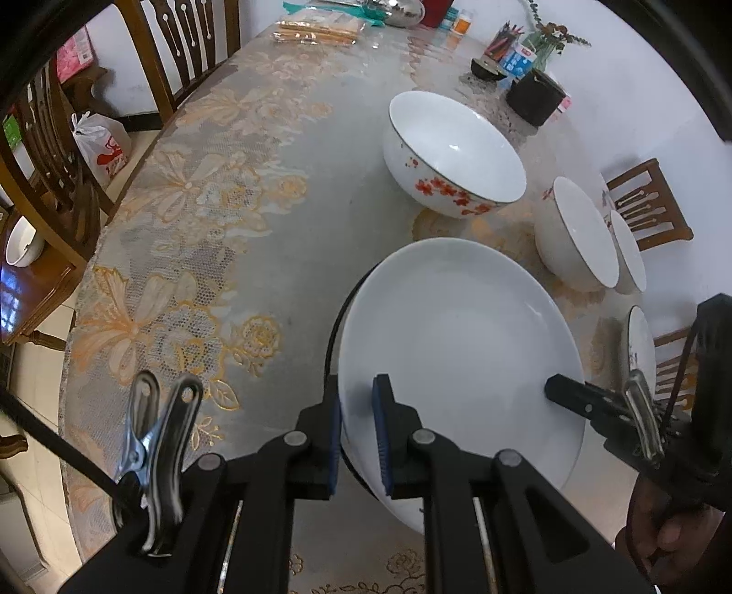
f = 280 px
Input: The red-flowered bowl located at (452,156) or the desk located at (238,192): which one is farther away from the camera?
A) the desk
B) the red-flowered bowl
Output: B
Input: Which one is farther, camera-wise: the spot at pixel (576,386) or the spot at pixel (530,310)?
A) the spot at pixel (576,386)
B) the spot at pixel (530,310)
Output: B
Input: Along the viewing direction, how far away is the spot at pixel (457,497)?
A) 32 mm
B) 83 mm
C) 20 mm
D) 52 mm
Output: D
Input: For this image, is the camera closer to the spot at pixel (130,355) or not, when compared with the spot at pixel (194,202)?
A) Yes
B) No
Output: A
